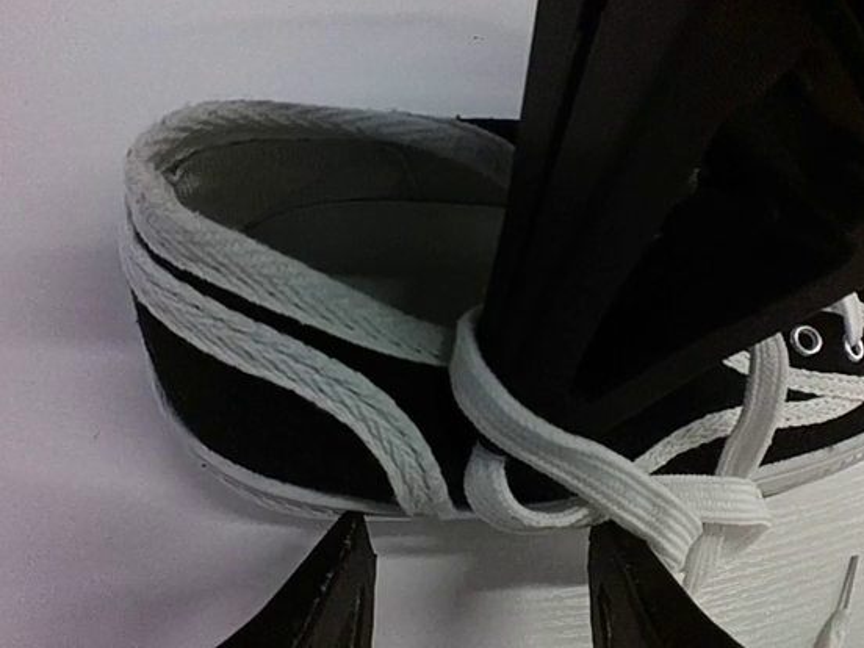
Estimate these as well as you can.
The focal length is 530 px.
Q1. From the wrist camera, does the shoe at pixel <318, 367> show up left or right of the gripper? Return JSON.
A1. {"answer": "left"}

